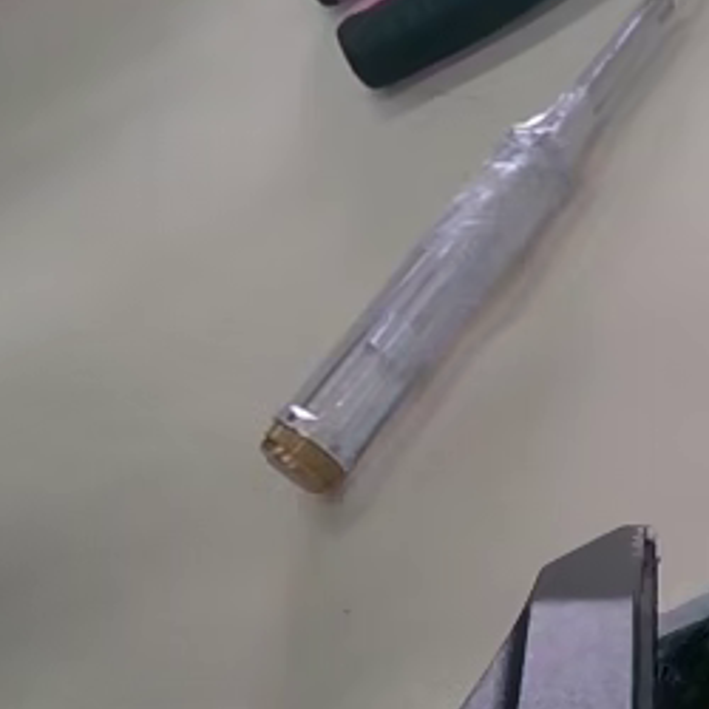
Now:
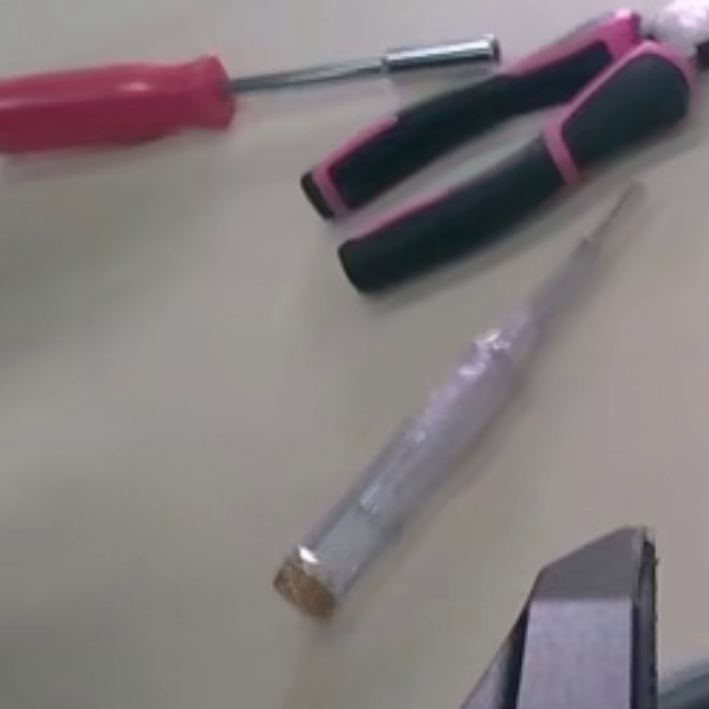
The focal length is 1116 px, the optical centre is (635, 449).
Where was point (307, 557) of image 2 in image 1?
[303, 414]
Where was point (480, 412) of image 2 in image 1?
[524, 217]
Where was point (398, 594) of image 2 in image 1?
[425, 458]
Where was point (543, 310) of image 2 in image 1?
[601, 87]
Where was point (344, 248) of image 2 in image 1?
[344, 36]
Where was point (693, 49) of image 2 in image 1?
out of view
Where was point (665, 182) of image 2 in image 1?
out of view
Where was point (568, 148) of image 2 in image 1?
out of view
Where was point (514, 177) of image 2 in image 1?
out of view
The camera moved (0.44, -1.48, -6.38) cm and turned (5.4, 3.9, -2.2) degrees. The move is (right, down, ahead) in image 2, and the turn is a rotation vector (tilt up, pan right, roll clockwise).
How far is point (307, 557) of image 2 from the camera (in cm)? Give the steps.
Same point in image 1: (303, 414)
Lens distortion: small
Without the rotation = (303, 414) rotated by (-5.4, -3.9, 2.2) degrees = (218, 505)
Parallax in x = 218 - 307 = -89 px
Pixels from centre = 218 - 635 = -417 px
Depth = (focal length * move right - pixels from centre * move ahead) / parallax = (1116 * 0.44 - (-417) * (-6.38)) / (-89) = (491.04 - 2660.46) / (-89) = -2169.42 / (-89) = 24.4 cm
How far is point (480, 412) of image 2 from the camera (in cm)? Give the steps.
Same point in image 1: (524, 217)
Lens distortion: small
Without the rotation = (524, 217) rotated by (-5.4, -3.9, 2.2) degrees = (456, 318)
Parallax in y = 318 - 412 = -94 px
Pixels from centre = 318 - 449 = -131 px
Depth = (focal length * move down - pixels from centre * move ahead) / parallax = (1116 * (-1.48) - (-131) * (-6.38)) / (-94) = (-1651.68 - 835.78) / (-94) = -2487.46 / (-94) = 26.5 cm
